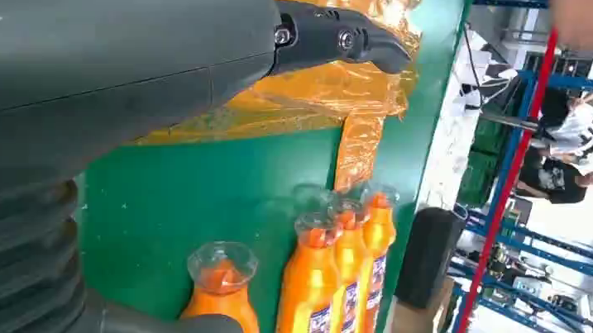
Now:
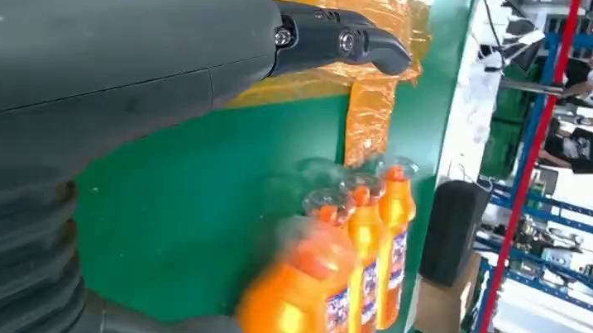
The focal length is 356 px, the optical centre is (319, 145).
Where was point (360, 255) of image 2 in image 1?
[343, 275]
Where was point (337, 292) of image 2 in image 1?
[321, 308]
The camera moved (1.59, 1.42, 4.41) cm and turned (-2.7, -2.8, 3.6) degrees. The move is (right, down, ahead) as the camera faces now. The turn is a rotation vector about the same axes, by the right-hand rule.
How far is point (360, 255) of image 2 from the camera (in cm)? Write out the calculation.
In image 1: (343, 275)
Lens distortion: small
With the camera's turn undone = (343, 275) rotated by (2.7, 2.8, -3.6) degrees = (368, 255)
Disparity in x = 368 - 360 = 8 px, too small to triangulate
Depth ≈ 47.1 cm
